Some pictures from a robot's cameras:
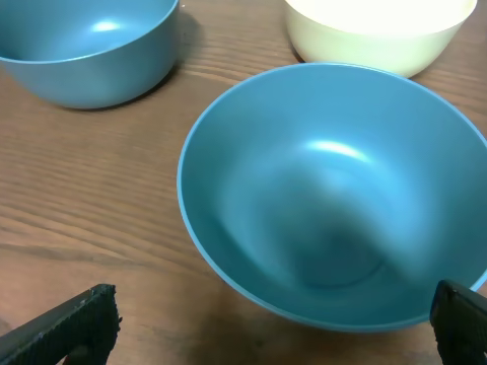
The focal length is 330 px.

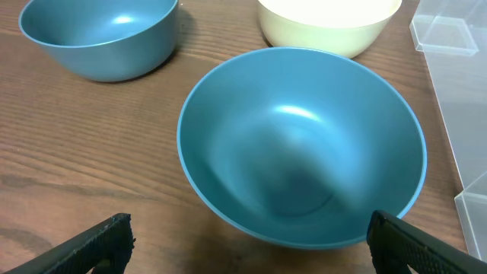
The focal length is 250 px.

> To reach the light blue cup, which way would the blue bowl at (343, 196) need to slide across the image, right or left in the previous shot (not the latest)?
left
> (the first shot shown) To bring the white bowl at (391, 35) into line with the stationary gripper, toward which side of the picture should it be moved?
left
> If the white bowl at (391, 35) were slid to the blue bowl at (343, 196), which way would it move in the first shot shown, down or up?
down
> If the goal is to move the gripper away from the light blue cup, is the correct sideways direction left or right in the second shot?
left
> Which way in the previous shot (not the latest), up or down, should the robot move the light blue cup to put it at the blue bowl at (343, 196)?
down
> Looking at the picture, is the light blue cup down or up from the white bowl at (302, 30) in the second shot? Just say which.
down
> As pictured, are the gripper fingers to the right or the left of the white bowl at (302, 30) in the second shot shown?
left
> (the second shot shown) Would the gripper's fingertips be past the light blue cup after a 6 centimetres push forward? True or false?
False
